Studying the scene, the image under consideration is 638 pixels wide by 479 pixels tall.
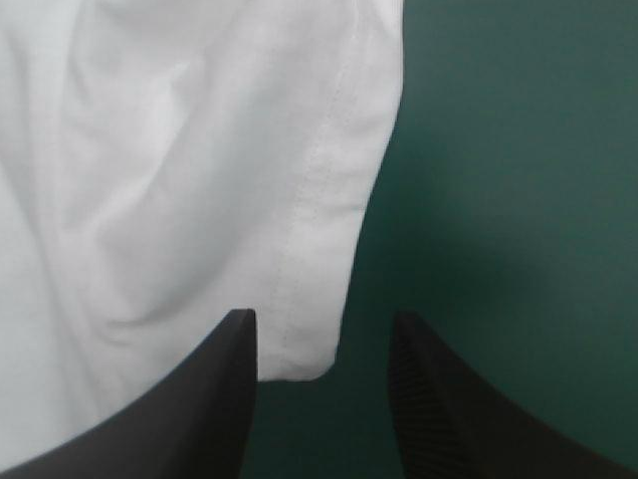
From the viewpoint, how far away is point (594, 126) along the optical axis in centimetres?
14.8

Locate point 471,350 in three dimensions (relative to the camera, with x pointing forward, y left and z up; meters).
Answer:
(0.162, -0.049, -0.036)

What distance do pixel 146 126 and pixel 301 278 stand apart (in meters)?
0.07

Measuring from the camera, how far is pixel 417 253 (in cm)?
16.0

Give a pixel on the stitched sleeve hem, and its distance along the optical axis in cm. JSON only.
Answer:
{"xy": [319, 178], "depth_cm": 15.9}

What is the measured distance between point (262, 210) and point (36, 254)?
85 mm

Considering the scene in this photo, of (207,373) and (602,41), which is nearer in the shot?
(207,373)

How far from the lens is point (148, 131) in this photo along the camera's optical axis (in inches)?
6.16

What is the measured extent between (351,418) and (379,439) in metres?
0.01

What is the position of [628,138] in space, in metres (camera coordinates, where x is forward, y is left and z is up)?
(0.148, -0.092, 0.030)

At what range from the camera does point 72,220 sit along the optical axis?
155 mm

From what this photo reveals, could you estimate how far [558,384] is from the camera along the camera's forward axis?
159 mm

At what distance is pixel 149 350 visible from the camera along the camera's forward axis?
6.45 inches

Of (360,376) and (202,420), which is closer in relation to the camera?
(202,420)

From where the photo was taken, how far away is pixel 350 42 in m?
0.15

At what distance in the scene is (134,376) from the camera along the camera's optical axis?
16.5 centimetres
